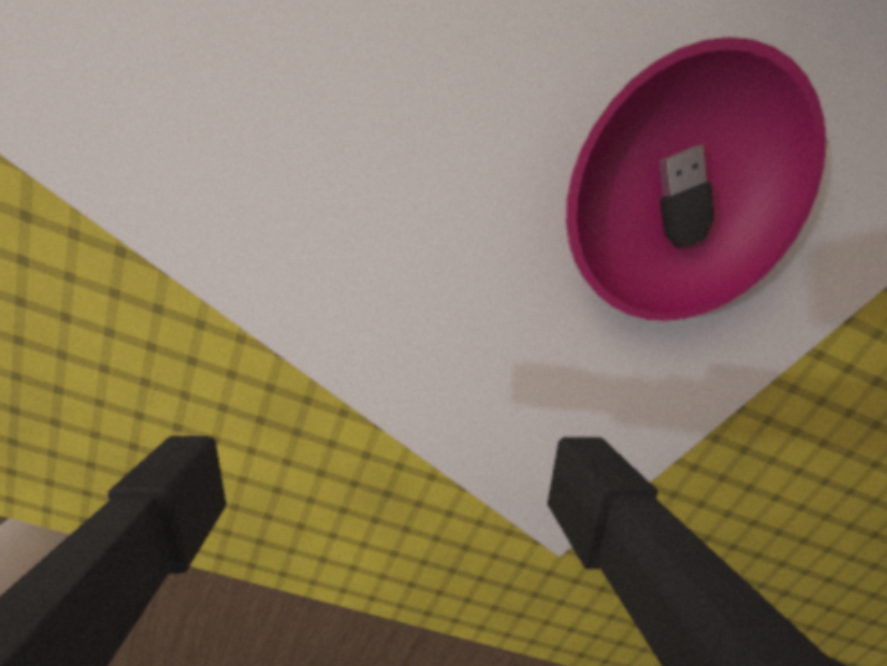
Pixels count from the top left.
Break down the path from the hand to the USB stick into its three gripper-frame parts. Give it in m.
right by 0.101; up by 0.059; forward by 0.073

Compute the lateral displacement of the bowl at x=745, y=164 from the center of the fingertips. Give it in m.
right by 0.124

The distance from the gripper fingertips to the spot at x=731, y=90 is what, in m? Leave out the unit.
0.161

With 0.1 m more along my pointing direction, would I still be short of the bowl?
no

